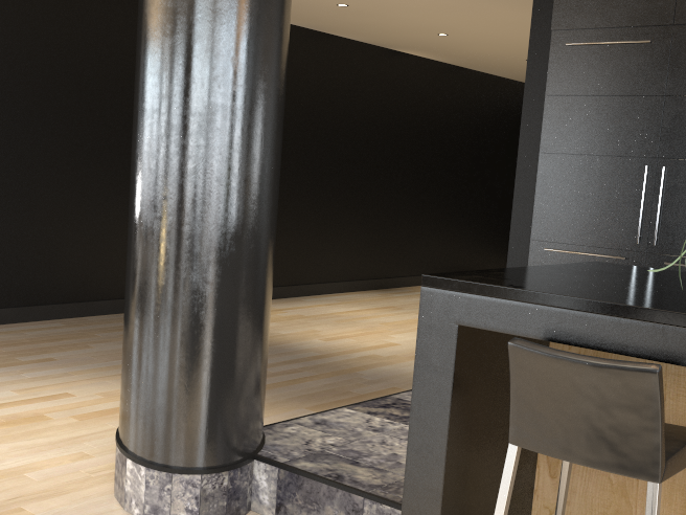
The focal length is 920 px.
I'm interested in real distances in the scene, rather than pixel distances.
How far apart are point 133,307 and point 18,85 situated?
405 centimetres

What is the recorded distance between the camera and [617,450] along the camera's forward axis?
2158 millimetres

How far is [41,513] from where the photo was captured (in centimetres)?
334

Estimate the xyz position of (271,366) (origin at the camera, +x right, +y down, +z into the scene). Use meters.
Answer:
(-0.48, 0.74, 6.18)

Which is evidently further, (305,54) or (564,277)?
(305,54)

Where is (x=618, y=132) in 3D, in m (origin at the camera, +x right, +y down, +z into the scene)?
(1.56, -0.71, 5.39)

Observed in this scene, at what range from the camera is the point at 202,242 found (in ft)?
10.6

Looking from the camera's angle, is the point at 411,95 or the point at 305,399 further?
the point at 411,95

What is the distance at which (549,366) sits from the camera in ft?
7.19

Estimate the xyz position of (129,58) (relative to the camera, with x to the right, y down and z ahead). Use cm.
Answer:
(-177, -165, 760)

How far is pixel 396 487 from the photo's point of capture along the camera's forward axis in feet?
10.9

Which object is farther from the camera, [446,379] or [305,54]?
[305,54]

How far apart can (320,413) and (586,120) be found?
2.49 meters

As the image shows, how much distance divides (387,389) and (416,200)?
5.73 meters

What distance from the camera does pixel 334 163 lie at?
391 inches

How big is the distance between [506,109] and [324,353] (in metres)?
6.98

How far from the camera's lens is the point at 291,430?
392 centimetres

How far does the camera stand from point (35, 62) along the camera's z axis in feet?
22.7

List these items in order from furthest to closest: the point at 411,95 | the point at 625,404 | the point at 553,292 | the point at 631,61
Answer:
the point at 411,95
the point at 631,61
the point at 553,292
the point at 625,404

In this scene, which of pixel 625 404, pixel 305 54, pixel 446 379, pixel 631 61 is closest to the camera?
pixel 625 404

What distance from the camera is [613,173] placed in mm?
5415

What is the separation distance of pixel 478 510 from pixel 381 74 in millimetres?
8190

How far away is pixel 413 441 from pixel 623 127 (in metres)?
3.37
